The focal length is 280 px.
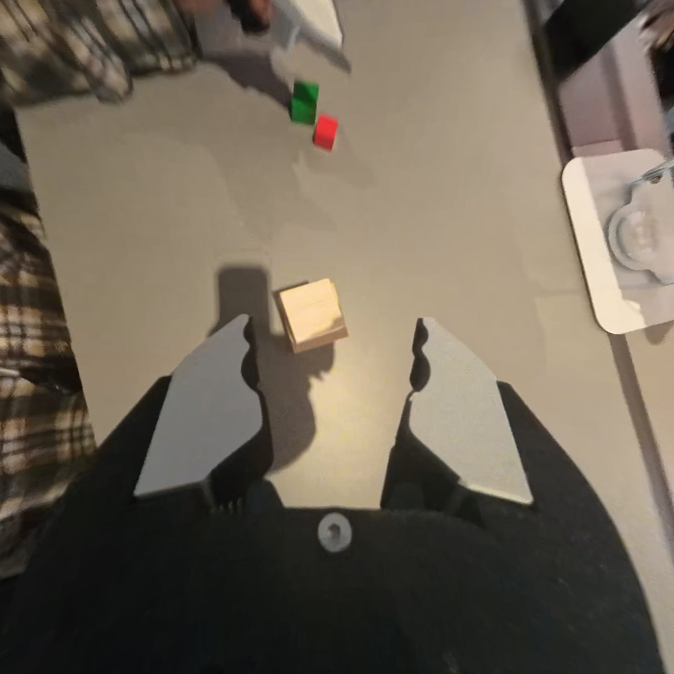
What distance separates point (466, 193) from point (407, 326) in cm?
17.7

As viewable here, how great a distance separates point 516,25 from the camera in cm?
35.7

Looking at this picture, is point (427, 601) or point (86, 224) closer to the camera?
point (427, 601)

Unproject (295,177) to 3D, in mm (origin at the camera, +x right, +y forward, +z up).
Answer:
(-44, 305, 172)

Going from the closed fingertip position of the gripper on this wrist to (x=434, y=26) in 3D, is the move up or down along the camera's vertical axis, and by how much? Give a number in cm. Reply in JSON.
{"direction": "up", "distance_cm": 36.3}

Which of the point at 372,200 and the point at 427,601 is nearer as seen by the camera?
the point at 427,601

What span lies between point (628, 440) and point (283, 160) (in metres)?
0.524

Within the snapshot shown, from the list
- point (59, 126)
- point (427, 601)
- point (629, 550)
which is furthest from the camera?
point (629, 550)

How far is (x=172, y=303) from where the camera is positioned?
10.99 inches

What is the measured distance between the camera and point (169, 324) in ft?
0.911

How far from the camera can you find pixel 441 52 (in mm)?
339

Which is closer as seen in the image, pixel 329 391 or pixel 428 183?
pixel 329 391

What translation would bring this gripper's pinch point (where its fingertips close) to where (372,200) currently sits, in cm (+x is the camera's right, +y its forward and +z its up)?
(4.0, 17.4, 14.3)

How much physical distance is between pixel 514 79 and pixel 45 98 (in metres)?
0.515

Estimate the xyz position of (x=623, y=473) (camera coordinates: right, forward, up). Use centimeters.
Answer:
(34.9, 34.3, -16.6)

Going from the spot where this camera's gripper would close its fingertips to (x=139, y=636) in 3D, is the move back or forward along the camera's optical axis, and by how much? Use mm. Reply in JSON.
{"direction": "back", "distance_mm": 105}

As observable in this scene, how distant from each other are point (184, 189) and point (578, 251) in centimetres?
46.5

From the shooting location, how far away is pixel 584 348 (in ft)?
1.140

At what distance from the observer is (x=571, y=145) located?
36.1 cm

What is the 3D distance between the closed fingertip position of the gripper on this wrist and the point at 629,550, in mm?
478

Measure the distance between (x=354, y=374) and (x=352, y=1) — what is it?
1.393 ft

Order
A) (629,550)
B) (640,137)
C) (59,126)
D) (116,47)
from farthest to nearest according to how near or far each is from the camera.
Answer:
(640,137)
(629,550)
(59,126)
(116,47)

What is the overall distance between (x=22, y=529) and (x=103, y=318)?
9.30 inches

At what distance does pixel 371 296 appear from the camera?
1.021ft

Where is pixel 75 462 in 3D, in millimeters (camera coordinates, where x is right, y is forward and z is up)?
(-285, 308, -136)

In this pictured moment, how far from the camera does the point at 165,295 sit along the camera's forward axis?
0.914 ft

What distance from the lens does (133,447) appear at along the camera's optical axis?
0.218 ft
